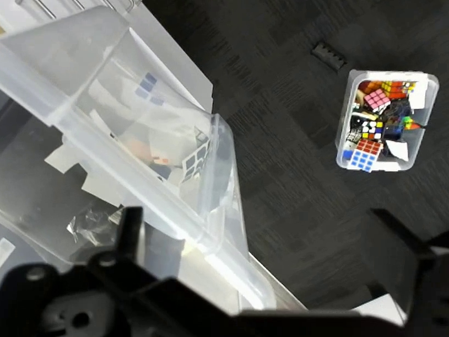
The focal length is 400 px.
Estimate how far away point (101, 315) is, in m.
0.115
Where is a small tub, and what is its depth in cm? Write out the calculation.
Position in the image: (415, 139)
Endpoints: (375, 171), (395, 71)
Span in pixels = √((395 − 375)² + (171 − 71)²) = 102 px
Actual span ≈ 33.6 cm
Depth = focal length × actual span ÷ span in pixels = 400 × 33.6 ÷ 102 = 131.8 cm
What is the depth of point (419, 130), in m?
1.276
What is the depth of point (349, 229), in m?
1.682
